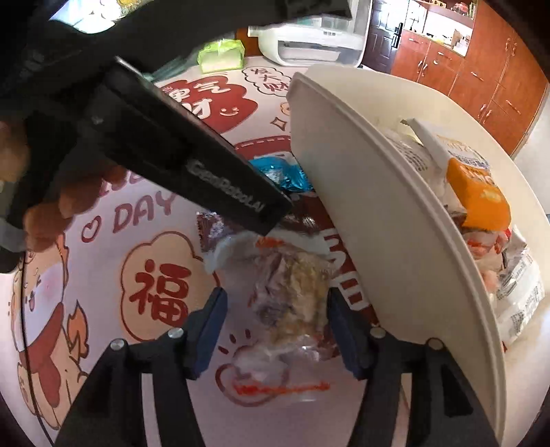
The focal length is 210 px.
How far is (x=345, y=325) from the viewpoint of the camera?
0.083 meters

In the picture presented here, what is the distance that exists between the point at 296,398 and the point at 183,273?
0.108 m

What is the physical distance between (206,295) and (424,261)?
121 millimetres

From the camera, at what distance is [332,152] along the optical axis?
4.58 inches

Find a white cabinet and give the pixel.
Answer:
(309, 38)

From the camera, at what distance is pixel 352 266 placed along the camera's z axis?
139mm

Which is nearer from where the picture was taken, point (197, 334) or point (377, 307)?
point (197, 334)

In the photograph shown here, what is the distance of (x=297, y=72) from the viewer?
11.3 cm

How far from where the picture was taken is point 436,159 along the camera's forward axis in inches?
4.32

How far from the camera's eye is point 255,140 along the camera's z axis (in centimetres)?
20.5

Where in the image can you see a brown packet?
[213, 227]

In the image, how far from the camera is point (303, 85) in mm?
112

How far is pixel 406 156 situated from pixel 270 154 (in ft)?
0.408

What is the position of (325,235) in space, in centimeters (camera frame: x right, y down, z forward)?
(3.6, -0.1, 15.1)

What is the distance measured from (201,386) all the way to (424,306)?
0.414 feet

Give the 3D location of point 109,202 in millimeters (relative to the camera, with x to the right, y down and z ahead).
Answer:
(-168, -35, 161)

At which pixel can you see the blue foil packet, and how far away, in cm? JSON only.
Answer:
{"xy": [278, 172], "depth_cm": 13.9}

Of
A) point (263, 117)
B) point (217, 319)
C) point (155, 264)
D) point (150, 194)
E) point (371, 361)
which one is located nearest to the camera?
point (371, 361)

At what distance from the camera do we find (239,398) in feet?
0.311

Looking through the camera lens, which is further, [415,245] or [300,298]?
[300,298]

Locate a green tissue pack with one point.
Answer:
(222, 55)

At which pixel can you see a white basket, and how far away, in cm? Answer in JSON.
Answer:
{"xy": [361, 172], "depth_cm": 9.5}
